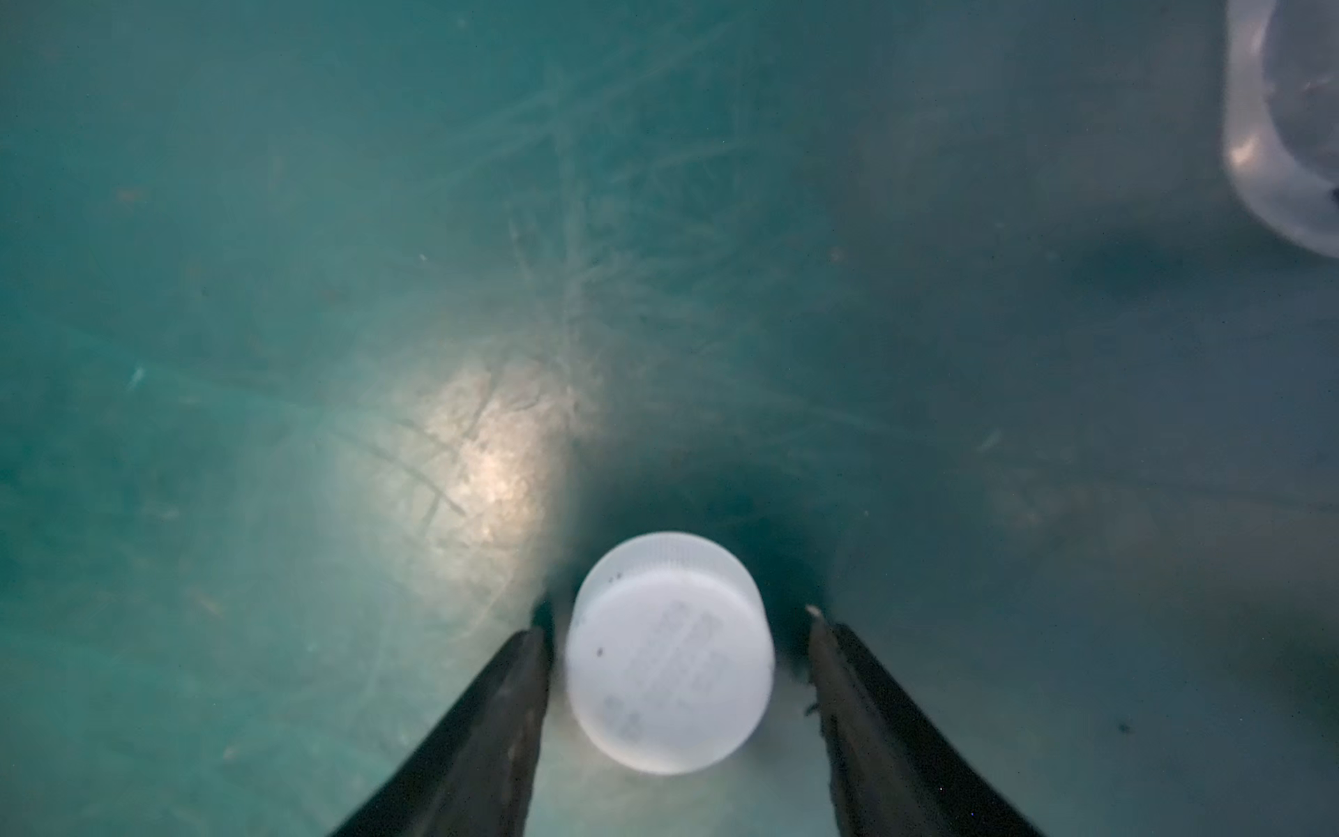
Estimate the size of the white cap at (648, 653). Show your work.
Real span: about 3.5 cm
Edge pixels: (565, 653), (773, 653)
Span in the image = 773 - 565 = 208 px
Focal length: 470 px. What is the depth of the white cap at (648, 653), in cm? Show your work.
Distance from the camera = focal length * real span / span in the image = 470 * 3.5 / 208 = 7.9 cm
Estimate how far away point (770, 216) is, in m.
0.085
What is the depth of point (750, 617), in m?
0.078
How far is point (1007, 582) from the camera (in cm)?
9.5
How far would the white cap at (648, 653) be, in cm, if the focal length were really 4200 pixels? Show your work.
Distance from the camera = focal length * real span / span in the image = 4200 * 3.5 / 208 = 70.7 cm
